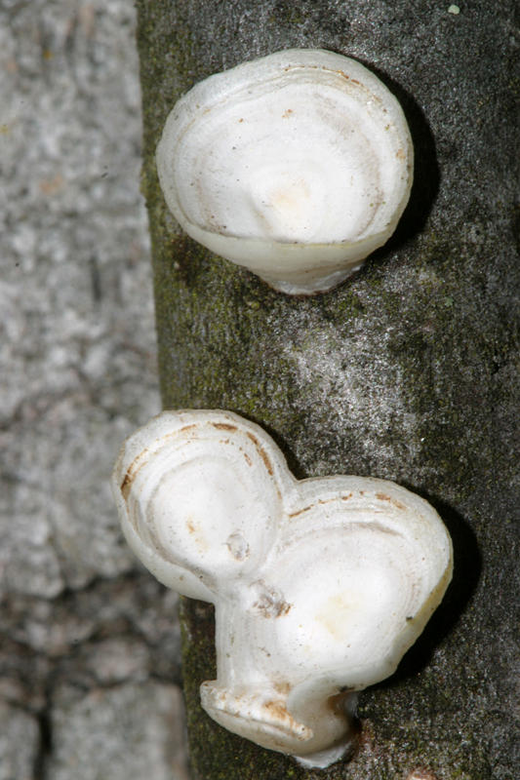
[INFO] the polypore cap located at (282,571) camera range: 6.7 cm
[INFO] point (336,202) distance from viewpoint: 6.9 cm
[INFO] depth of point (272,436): 7.1 cm
